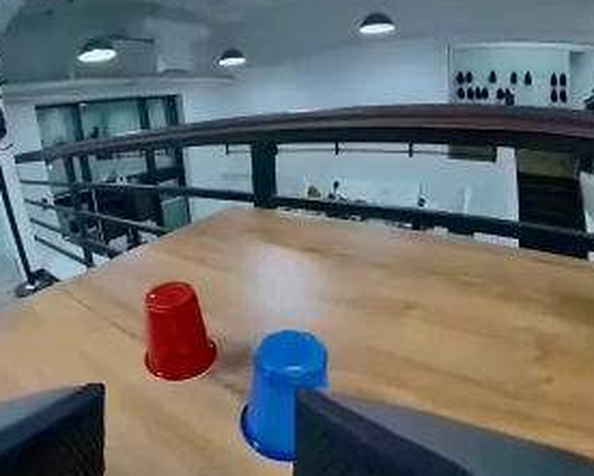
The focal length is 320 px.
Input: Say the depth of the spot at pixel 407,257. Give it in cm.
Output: I'd estimate 52.3 cm.
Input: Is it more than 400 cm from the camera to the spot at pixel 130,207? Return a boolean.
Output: true
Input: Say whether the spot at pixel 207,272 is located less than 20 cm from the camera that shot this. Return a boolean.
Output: false
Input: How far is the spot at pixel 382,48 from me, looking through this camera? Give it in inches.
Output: Its depth is about 201.2 in.
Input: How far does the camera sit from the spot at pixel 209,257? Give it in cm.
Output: Somewhere near 52.8 cm.
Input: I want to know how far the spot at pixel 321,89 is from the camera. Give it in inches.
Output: 228.0 in or so.
